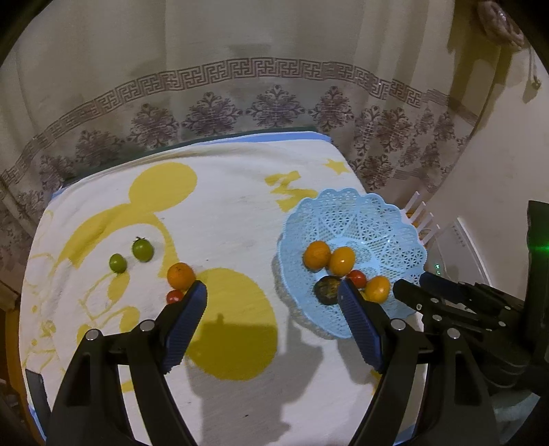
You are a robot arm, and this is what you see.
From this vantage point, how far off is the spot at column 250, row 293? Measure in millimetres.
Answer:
271 millimetres
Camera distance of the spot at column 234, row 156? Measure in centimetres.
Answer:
41 centimetres
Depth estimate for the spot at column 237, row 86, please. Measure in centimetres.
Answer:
39 centimetres
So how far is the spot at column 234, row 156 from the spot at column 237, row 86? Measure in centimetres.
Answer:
17 centimetres
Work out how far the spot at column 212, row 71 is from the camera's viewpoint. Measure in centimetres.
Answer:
34 centimetres
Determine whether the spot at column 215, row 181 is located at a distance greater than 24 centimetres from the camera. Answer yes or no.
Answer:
yes
